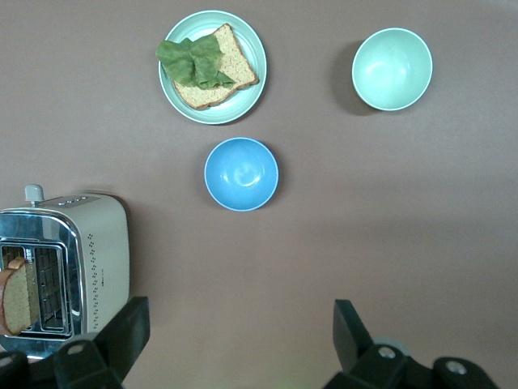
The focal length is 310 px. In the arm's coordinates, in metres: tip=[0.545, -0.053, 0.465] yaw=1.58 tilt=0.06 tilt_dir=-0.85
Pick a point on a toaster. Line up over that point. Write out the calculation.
Toaster: pixel (70, 238)
Where the gripper would land: (265, 204)
Offset right in the picture ≈ -0.292 m
Offset up in the picture ≈ -0.033 m
Picture right, in the arm's axes = (cos(yaw), sin(yaw)) = (cos(1.58), sin(1.58)) = (-0.009, 1.000)
Picture up, in the arm's axes = (-sin(yaw), cos(yaw)) = (-1.000, -0.009)
Move = offset right × picture right + offset up × picture up = -0.292 × (-0.009, 1.000) + (-0.033) × (-1.000, -0.009) = (0.036, -0.292) m
Target = tip + move = (0.545, -0.053) + (0.036, -0.292) = (0.581, -0.345) m
Distance to move = √(0.036² + (-0.292)²) = 0.294 m
Lined up already (within 0.02 m)? 0.294 ≥ 0.02, so no
